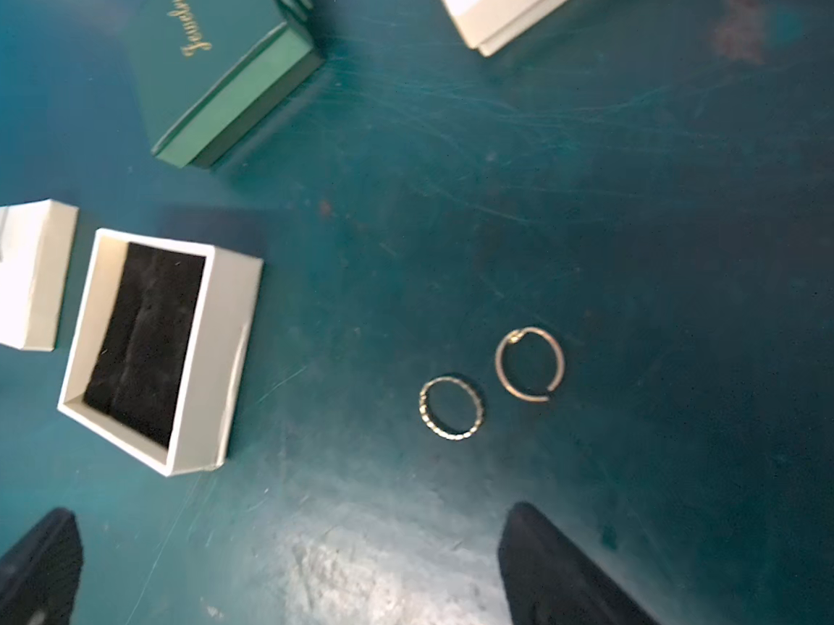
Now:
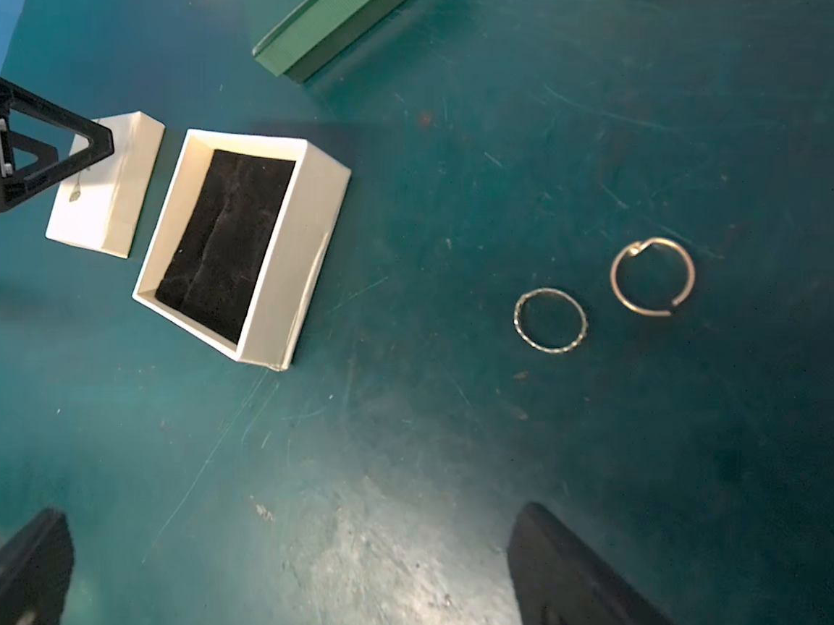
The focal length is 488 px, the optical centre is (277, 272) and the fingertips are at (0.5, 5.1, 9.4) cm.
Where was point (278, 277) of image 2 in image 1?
[202, 376]
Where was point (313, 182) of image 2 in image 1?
[226, 277]
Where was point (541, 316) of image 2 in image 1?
[443, 403]
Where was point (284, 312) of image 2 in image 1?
[213, 409]
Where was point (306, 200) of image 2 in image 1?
[221, 295]
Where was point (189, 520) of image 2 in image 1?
out of view
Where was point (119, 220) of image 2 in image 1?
[39, 313]
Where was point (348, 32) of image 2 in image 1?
[245, 122]
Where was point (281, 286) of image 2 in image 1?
[206, 383]
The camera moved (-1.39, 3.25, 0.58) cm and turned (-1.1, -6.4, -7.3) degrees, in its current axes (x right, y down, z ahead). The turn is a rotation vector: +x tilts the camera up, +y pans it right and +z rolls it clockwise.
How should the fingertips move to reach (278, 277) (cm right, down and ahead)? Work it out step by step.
Match in image 1: (202, 376)
Lens distortion: small
Corrected for the turn = (202, 376) rotated by (1.1, 6.4, 7.3) degrees = (245, 358)
Shift in y = 358 - 277 = 81 px
Pixels from centre = 358 - 272 = 86 px
Depth = (focal length * move down - pixels from centre * move ahead) / shift = (488 * 3.25 - 86 * 0.58) / 81 = (1586 - 49.88) / 81 = 1536.12 / 81 = 19.0 cm
Right of the camera = (x - centre x) * depth / focal length = (278 - 277) * 19.0 / 488 = 0.0 cm
Down from the camera = (y - centre y) * depth / focal length = (277 - 272) * 19.0 / 488 = 0.2 cm
From the fingertips = (right, down, depth) - fingertips = (0.0, 0.2, 19.0) - (0.5, 5.1, 9.4) = (-0.5, -4.9, 9.6) cm
Between the fingers? no
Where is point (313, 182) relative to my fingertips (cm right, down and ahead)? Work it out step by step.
Match in image 1: (226, 277)
Lens distortion: small
Corrected for the turn = (226, 277) rotated by (1.1, 6.4, 7.3) degrees = (281, 265)
Shift in y = 265 - 182 = 83 px
Pixels from centre = 265 - 272 = -7 px
Depth = (focal length * move down - pixels from centre * move ahead) / shift = (488 * 3.25 - (-7) * 0.58) / 83 = (1586 - (-4.06)) / 83 = 1590.06 / 83 = 19.2 cm
Right of the camera: about 1.4 cm
Down from the camera: about -3.3 cm
From the fingertips = (right, down, depth) - fingertips = (1.4, -3.3, 19.2) - (0.5, 5.1, 9.4) = (0.9, -8.4, 9.8) cm
Between the fingers? no
